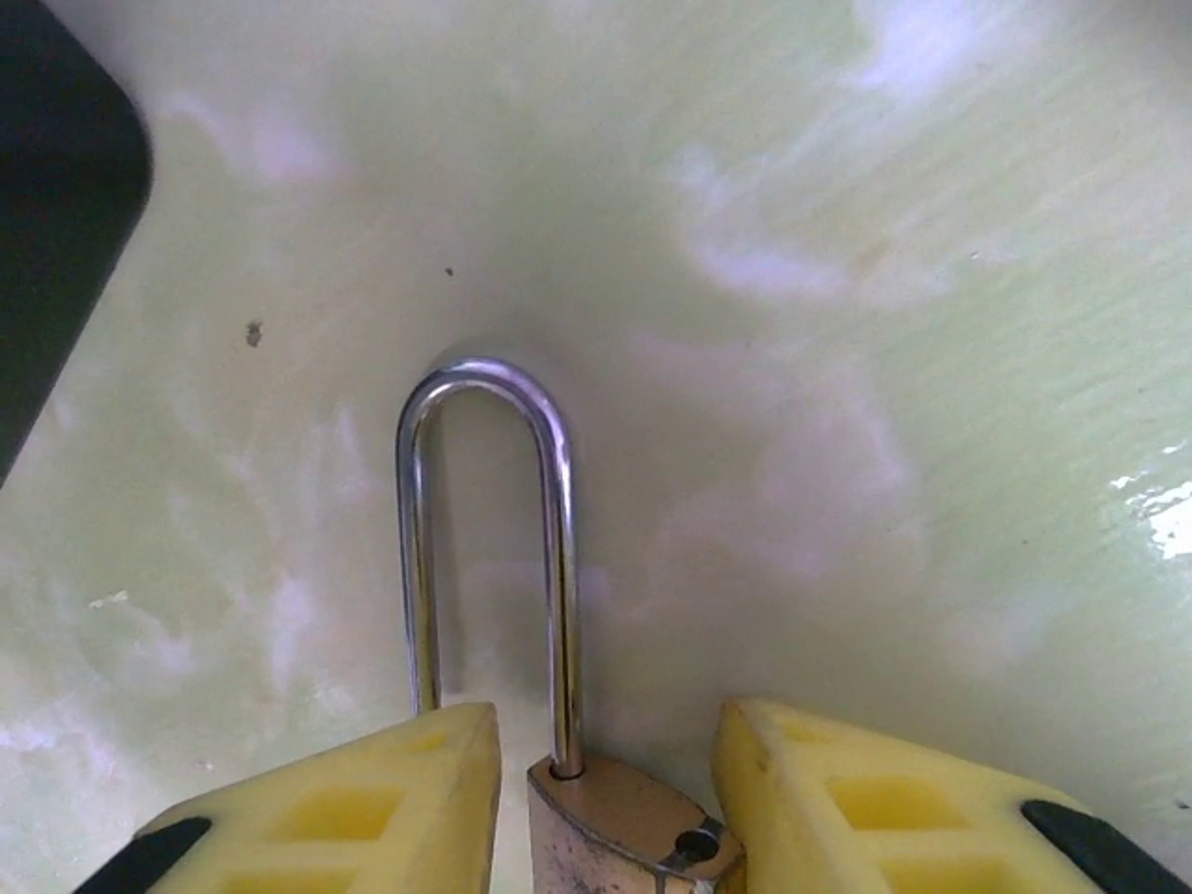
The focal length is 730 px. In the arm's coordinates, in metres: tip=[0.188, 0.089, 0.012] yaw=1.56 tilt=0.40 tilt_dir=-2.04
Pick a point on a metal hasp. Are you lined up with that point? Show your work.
Metal hasp: at (474, 373)
Where the gripper would land: (625, 714)
Offset right in the picture ≈ -0.016 m
Offset up in the picture ≈ 0.046 m
Picture right, in the arm's axes = (cos(yaw), sin(yaw)) = (cos(1.56), sin(1.56)) = (0.011, 1.000)
Picture up, in the arm's axes = (-sin(yaw), cos(yaw)) = (-1.000, 0.011)
Move = offset right * picture right + offset up * picture up = -0.016 * (0.011, 1.000) + 0.046 * (-1.000, 0.011) = (-0.046, -0.015) m
New position = tip + move = (0.188, 0.089) + (-0.046, -0.015) = (0.142, 0.074) m
Length of the move = sqrt((-0.046)^2 + (-0.015)^2) = 0.048 m
Lined up (within 0.02 m)? 0.048 >= 0.02, so no
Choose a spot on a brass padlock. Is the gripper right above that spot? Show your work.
Brass padlock: at (609, 829)
Where the gripper would land: (625, 714)
Offset right in the picture ≈ 0.003 m
Offset up in the picture ≈ -0.006 m
Picture right, in the arm's axes = (cos(yaw), sin(yaw)) = (cos(1.56), sin(1.56)) = (0.011, 1.000)
Picture up, in the arm's axes = (-sin(yaw), cos(yaw)) = (-1.000, 0.011)
Move = offset right * picture right + offset up * picture up = 0.003 * (0.011, 1.000) + (-0.006) * (-1.000, 0.011) = (0.006, 0.003) m
New position = tip + move = (0.188, 0.089) + (0.006, 0.003) = (0.194, 0.092) m
Length of the move = sqrt(0.006^2 + 0.003^2) = 0.007 m
Lined up (within 0.02 m)? 0.007 < 0.02, so yes
